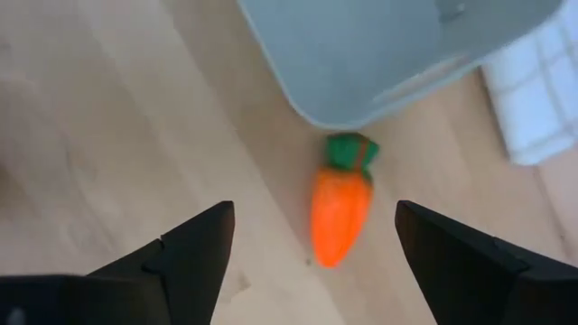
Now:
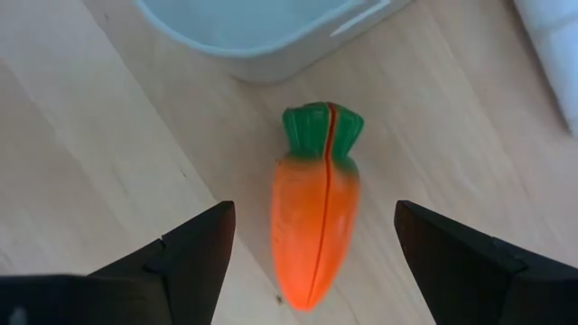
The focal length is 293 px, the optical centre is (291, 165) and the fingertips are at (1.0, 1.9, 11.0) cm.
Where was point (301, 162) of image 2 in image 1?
[338, 173]
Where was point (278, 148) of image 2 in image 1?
[316, 158]
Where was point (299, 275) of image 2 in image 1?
[330, 245]
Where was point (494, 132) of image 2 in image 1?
[461, 157]
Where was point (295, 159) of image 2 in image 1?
[334, 170]
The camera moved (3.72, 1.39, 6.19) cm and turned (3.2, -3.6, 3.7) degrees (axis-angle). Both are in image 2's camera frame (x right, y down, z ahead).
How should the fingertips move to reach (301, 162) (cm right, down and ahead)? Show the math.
Same point in image 1: (338, 173)
Lens distortion: small
Corrected for the turn = (338, 173) rotated by (-3.2, 3.6, -3.7) degrees = (358, 186)
Disparity in x = 358 - 301 = 57 px
Pixels from centre = 358 - 291 = 67 px
Depth = (focal length * move right - pixels from centre * move ahead) / disparity = (293 * 3.72 - 67 * 6.19) / 57 = (1089.96 - 414.73) / 57 = 675.23 / 57 = 11.8 cm
Right of the camera = (x - centre x) * depth / focal length = (301 - 291) * 11.8 / 293 = 0.4 cm
Down from the camera = (y - centre y) * depth / focal length = (162 - 165) * 11.8 / 293 = -0.1 cm
From the fingertips = (right, down, depth) - fingertips = (0.4, -0.1, 11.8) - (1.0, 1.9, 11.0) = (-0.6, -2.0, 0.8) cm
If I closed now, would that point be between the fingertips? maybe
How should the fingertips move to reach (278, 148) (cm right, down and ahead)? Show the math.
Same point in image 1: (316, 158)
Lens distortion: small
Corrected for the turn = (316, 158) rotated by (-3.2, 3.6, -3.7) degrees = (335, 172)
Disparity in x = 335 - 278 = 57 px
Pixels from centre = 335 - 291 = 44 px
Depth = (focal length * move right - pixels from centre * move ahead) / disparity = (293 * 3.72 - 44 * 6.19) / 57 = (1089.96 - 272.36) / 57 = 817.6 / 57 = 14.3 cm
Right of the camera = (x - centre x) * depth / focal length = (278 - 291) * 14.3 / 293 = -0.6 cm
Down from the camera = (y - centre y) * depth / focal length = (148 - 165) * 14.3 / 293 = -0.8 cm
From the fingertips = (right, down, depth) - fingertips = (-0.6, -0.8, 14.3) - (1.0, 1.9, 11.0) = (-1.6, -2.7, 3.3) cm
If I closed now, would that point be between the fingertips? no
